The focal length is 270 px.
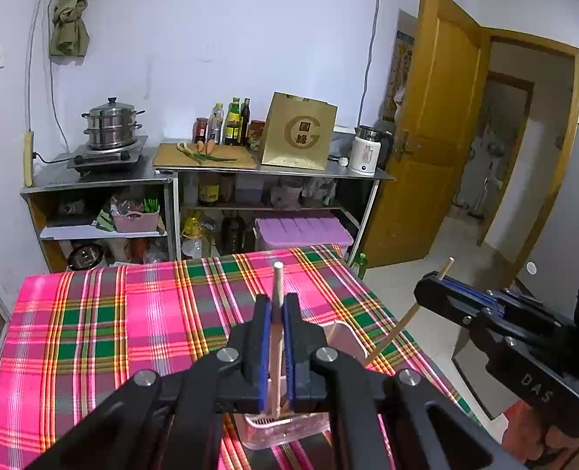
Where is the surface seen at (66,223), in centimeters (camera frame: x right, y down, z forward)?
(-105.9, -5.2, 95.3)

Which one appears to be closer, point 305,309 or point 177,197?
point 305,309

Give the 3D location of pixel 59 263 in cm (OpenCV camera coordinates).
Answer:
(-122.9, 16.0, 104.6)

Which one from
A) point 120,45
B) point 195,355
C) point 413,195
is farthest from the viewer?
point 413,195

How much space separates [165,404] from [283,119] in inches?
43.94

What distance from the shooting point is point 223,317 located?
461 mm

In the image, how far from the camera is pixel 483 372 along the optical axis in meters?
1.019

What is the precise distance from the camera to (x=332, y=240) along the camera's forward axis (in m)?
1.496

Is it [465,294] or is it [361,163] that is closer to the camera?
[465,294]

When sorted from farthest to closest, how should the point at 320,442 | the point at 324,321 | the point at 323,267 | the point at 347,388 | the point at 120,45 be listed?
the point at 120,45
the point at 323,267
the point at 324,321
the point at 320,442
the point at 347,388

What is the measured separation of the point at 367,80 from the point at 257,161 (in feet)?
3.218

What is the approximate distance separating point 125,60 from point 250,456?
160.9 centimetres

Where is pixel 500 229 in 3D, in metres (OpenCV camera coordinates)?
(2.407, -0.058, 2.359)

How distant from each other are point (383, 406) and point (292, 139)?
44.65 inches

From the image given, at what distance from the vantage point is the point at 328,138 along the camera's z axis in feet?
3.748

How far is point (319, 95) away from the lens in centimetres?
145.4

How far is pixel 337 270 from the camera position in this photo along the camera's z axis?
2.094 feet

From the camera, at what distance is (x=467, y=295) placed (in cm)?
12.6

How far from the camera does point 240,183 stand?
1461 millimetres

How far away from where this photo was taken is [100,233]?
1008mm

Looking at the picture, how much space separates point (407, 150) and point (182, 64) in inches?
52.33

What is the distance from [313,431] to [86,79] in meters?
1.682
